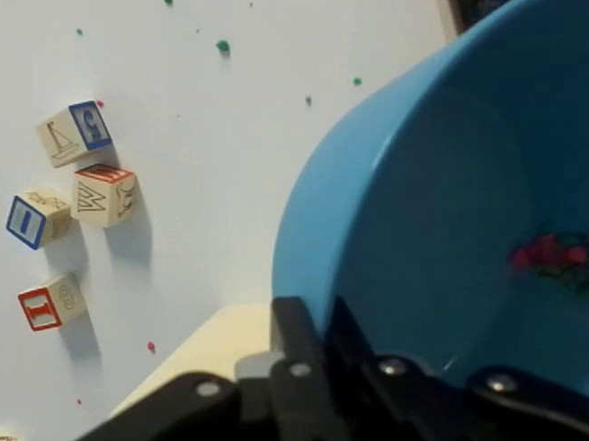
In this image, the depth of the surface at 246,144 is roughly 15.7 in.
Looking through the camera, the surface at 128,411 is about 4.3 in away.
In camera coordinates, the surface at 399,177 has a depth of 9.1 in.
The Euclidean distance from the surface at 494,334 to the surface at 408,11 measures 6.8 in.
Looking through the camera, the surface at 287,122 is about 15.2 in away.
